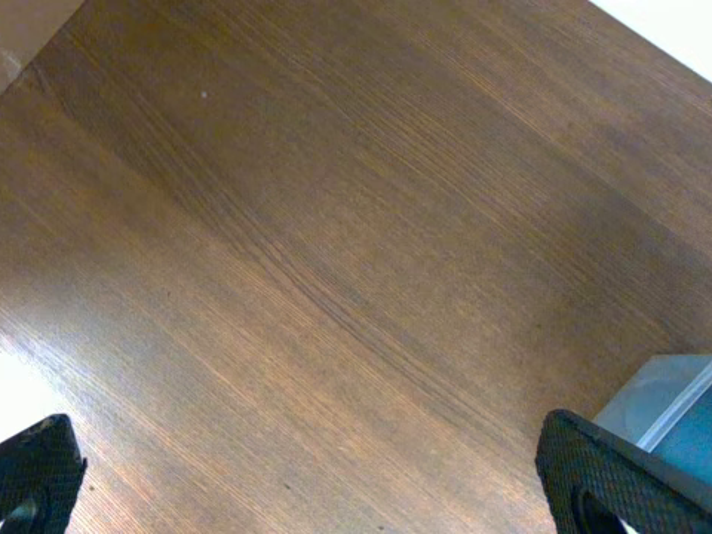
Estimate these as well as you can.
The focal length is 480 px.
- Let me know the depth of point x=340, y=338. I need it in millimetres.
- 450 mm
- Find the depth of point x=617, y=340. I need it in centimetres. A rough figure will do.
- 46 cm
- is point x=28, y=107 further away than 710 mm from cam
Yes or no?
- no
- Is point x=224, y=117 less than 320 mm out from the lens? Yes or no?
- no
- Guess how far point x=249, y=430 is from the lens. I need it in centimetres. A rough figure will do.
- 43 cm
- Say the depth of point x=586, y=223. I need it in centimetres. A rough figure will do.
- 48 cm
